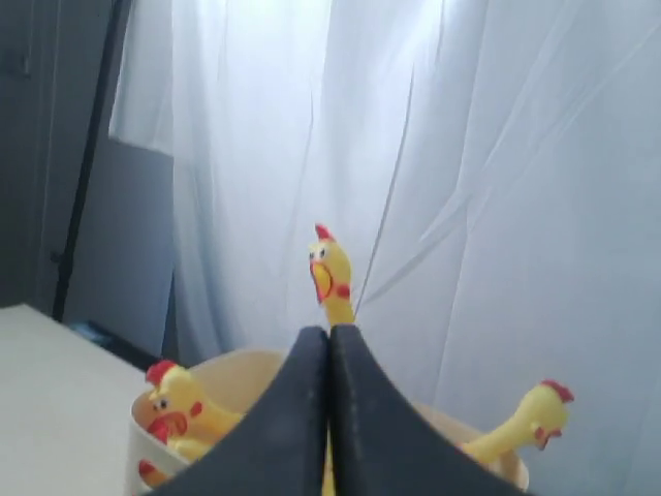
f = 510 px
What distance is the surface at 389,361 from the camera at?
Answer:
Around 799 mm
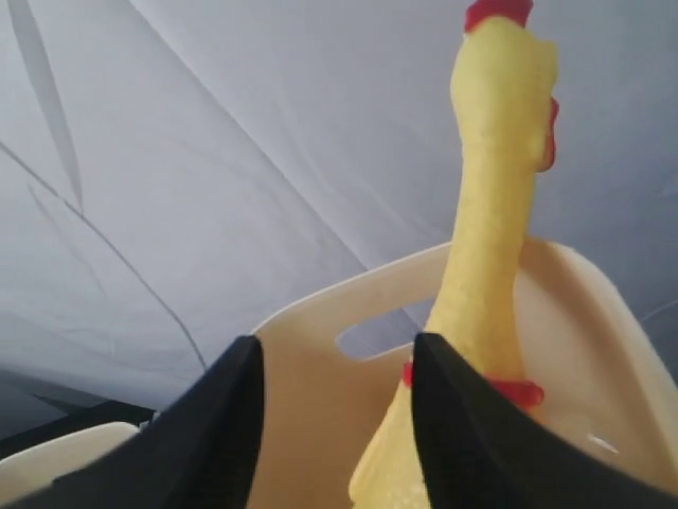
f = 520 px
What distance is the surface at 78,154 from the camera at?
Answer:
Around 349 mm
